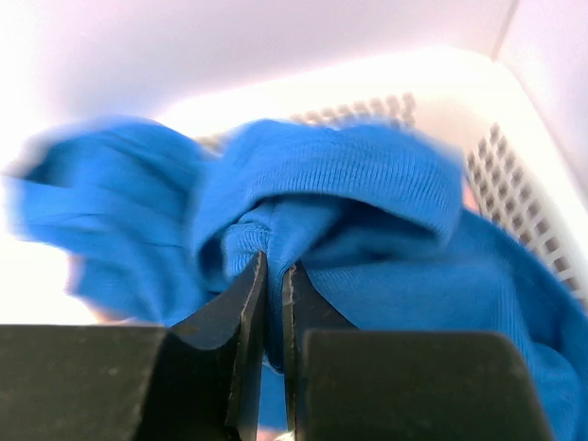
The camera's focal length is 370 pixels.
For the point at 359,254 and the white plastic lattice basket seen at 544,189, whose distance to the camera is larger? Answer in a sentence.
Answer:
Seen from the camera, of the point at 359,254 and the white plastic lattice basket seen at 544,189 the further one is the white plastic lattice basket seen at 544,189.
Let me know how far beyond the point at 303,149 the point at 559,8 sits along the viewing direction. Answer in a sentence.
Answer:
The distance from the camera to the point at 559,8 exceeds that to the point at 303,149 by 4.4 cm.
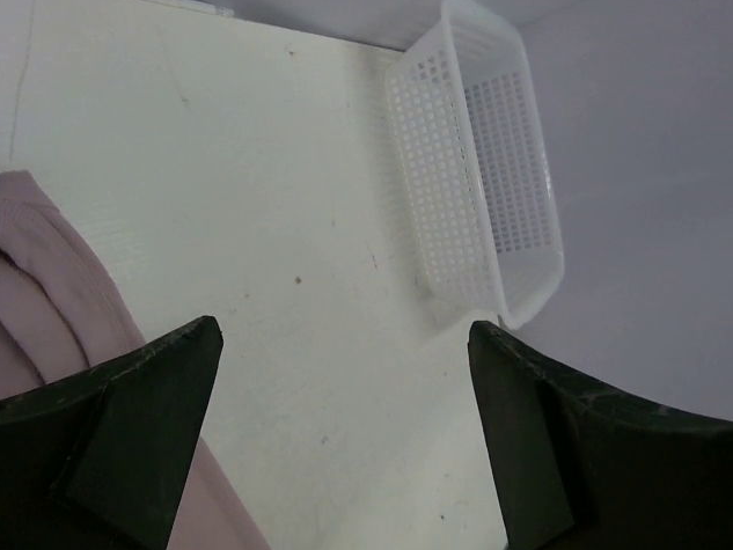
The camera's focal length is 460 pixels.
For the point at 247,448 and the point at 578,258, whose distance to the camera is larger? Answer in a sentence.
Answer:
Seen from the camera, of the point at 247,448 and the point at 578,258 the further one is the point at 578,258.
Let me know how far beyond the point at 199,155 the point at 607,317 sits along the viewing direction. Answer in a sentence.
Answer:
The distance from the camera to the point at 607,317 exceeds that to the point at 199,155 by 36.9 cm.
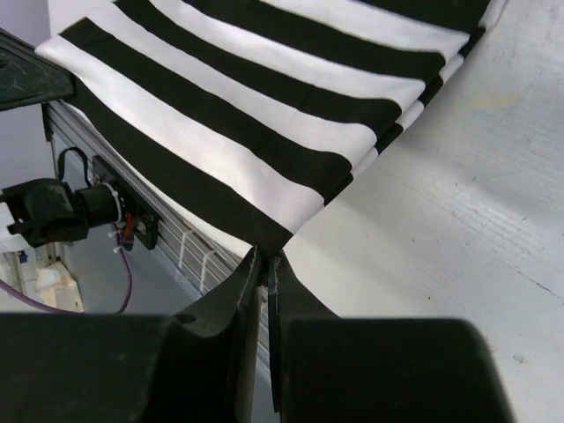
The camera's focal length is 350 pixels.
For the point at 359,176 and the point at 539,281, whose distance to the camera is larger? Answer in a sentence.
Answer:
Seen from the camera, of the point at 359,176 and the point at 539,281 the further one is the point at 359,176.
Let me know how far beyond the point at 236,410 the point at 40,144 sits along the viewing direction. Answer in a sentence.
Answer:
The distance from the camera to the point at 40,144 exceeds that to the point at 236,410 by 64.9 cm.
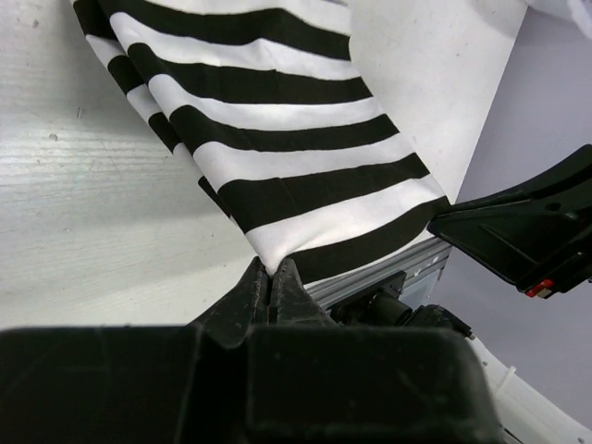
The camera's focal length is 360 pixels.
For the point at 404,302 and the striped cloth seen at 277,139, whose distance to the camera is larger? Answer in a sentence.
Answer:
Seen from the camera, of the point at 404,302 and the striped cloth seen at 277,139 the further one is the point at 404,302.
